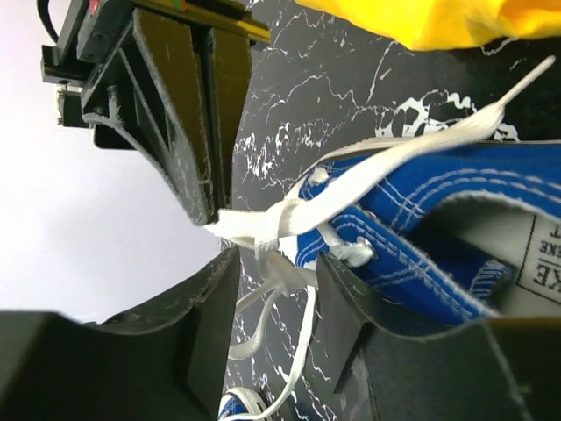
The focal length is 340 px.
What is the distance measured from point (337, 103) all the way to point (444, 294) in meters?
0.196

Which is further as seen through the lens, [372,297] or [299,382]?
[299,382]

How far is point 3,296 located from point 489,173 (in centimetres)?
76.8

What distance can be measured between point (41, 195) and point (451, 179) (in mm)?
685

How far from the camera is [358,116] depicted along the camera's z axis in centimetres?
22.6

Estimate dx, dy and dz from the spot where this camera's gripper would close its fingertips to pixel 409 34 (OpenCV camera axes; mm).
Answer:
(60, -100, 4)

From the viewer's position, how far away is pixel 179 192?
0.138m

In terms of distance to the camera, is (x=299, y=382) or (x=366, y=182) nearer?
(x=366, y=182)

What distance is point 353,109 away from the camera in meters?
0.233

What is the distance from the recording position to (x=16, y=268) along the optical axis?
0.599 metres

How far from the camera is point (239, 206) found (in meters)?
0.553

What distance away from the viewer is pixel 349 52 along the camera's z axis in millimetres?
239

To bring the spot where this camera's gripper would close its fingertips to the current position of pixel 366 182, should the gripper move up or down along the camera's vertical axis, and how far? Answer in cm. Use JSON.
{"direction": "up", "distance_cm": 2.9}

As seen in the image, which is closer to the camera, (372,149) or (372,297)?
(372,297)

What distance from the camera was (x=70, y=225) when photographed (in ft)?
2.019

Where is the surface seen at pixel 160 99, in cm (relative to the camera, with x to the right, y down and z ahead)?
(-4.9, -4.7, 13.9)

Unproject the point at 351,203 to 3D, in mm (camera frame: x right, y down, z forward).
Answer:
(23, -3, 112)

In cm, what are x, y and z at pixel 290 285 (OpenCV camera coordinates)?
(0.4, 2.9, 14.0)

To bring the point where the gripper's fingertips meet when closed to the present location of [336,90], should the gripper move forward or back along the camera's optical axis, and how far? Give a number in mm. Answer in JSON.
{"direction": "forward", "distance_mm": 107}

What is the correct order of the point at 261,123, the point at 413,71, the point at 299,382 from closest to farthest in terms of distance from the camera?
the point at 413,71 → the point at 299,382 → the point at 261,123

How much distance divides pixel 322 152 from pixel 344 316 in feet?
0.698

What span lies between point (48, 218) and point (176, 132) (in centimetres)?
60.4

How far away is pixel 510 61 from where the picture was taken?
0.423ft

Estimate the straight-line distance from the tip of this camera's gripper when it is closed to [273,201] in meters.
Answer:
0.246

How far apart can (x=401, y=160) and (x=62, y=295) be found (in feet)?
2.346

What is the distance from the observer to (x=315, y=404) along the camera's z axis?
0.282 meters

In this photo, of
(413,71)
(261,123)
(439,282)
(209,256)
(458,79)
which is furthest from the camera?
(209,256)
